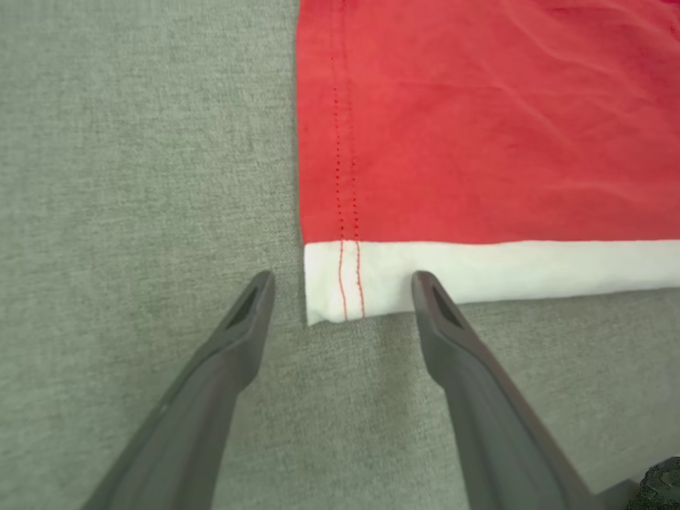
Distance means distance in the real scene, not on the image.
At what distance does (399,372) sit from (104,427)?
0.242ft

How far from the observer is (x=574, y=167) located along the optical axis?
0.416 feet

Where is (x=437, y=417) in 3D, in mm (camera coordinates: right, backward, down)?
(27, -97, 45)

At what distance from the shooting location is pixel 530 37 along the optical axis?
14.5cm

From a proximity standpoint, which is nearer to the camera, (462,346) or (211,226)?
(462,346)

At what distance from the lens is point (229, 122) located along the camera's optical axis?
0.339ft

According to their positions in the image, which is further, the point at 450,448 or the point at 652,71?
the point at 652,71

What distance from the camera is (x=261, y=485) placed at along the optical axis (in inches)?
3.36

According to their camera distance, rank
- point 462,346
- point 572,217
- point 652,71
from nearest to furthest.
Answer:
point 462,346
point 572,217
point 652,71

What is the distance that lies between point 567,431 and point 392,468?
5.9cm

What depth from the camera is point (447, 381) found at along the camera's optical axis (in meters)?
0.075

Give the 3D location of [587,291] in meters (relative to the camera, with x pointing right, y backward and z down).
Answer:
(0.084, -0.116, 0.012)

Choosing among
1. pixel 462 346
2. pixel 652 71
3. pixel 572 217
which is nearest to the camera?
pixel 462 346

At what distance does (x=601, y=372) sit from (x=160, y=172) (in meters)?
0.152

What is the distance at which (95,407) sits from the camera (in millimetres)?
79

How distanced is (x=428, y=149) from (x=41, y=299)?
0.387 feet

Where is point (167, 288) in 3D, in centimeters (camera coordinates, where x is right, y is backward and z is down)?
(-4.4, -8.8, 0.9)

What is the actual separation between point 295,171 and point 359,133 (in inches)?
0.97

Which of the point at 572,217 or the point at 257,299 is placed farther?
the point at 572,217

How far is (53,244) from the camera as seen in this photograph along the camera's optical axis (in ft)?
0.280

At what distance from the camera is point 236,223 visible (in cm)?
9.6

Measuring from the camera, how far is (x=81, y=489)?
0.249 feet

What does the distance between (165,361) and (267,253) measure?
3.7 centimetres
